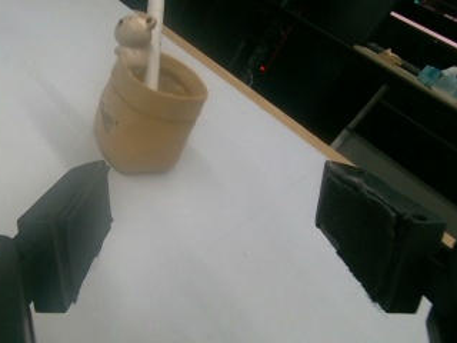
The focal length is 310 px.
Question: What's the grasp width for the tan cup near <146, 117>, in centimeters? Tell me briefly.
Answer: The real-world width of the tan cup near <146, 117> is close to 7.4 centimeters.

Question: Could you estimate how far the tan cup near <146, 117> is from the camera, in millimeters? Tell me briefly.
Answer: The tan cup near <146, 117> sits 214 millimeters from the camera.

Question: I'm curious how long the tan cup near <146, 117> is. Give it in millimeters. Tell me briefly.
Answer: The actual length of the tan cup near <146, 117> is close to 104 millimeters.

